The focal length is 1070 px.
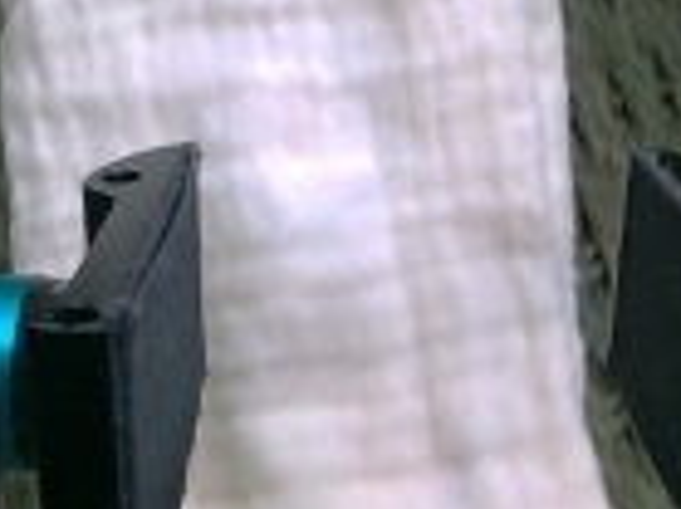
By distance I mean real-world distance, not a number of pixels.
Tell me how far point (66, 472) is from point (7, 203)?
0.290 feet

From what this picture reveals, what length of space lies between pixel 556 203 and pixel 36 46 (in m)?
0.077

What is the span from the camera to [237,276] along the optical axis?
5.64 inches

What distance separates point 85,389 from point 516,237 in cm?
8.9

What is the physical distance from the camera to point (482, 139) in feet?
0.495

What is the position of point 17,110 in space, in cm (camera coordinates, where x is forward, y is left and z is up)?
(14.8, 4.6, 2.1)

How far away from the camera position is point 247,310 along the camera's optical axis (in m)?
0.143

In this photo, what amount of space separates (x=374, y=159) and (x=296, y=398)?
35 mm

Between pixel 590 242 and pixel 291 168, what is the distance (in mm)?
56

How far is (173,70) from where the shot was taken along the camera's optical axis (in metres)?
0.147

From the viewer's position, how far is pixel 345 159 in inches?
5.88

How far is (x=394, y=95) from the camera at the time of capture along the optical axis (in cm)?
15.1

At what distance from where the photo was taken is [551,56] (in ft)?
0.510

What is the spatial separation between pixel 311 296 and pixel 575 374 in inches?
1.54

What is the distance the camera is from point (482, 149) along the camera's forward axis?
0.495ft

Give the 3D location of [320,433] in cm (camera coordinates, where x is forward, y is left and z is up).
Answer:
(14.3, 0.3, -2.4)

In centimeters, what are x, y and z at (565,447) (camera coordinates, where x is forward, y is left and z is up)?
(14.6, -3.0, -2.6)

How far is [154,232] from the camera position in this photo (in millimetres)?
87
